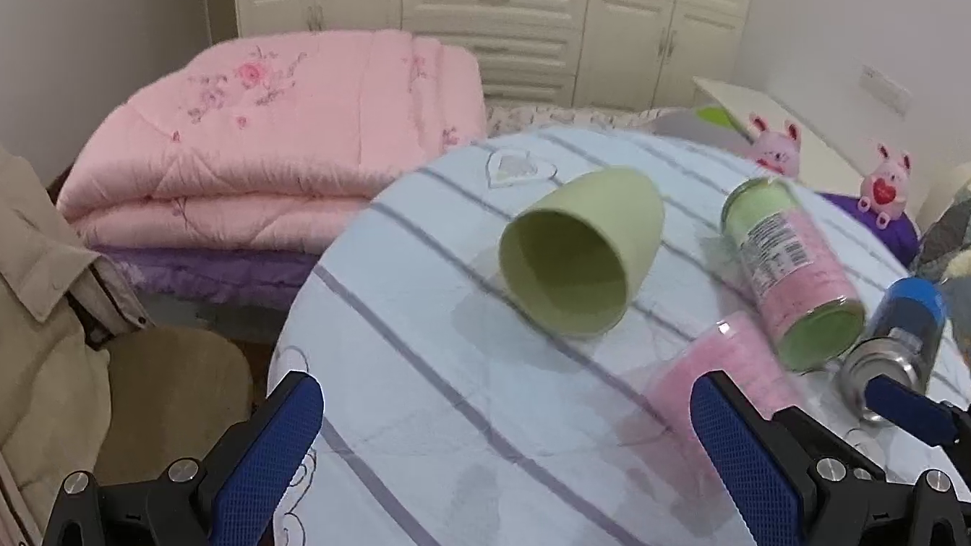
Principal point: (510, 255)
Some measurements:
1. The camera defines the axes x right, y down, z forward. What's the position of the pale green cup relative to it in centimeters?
(5.0, 0.4, 28.7)
